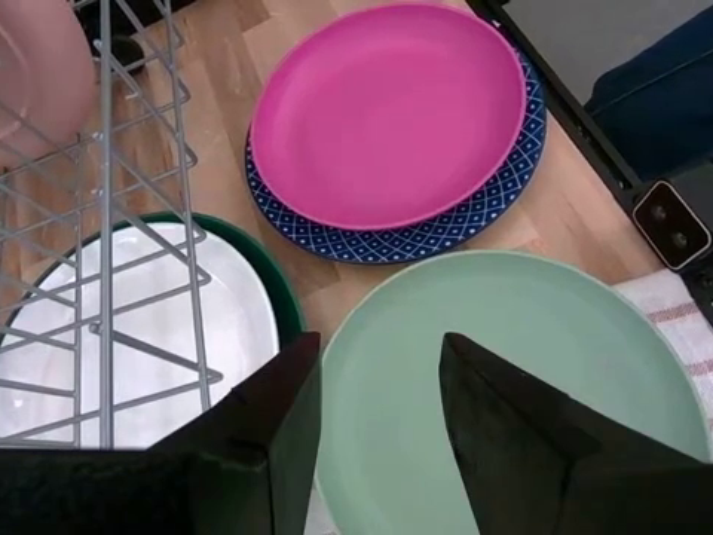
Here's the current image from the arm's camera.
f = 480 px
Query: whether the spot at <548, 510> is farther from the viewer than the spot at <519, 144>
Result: no
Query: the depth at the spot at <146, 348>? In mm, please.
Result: 213 millimeters
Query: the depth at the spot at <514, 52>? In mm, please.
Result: 340 millimeters
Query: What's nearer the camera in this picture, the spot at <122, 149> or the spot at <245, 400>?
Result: the spot at <245, 400>
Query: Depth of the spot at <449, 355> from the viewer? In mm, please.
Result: 98 millimeters
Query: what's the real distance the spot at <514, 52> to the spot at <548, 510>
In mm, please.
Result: 341 millimeters
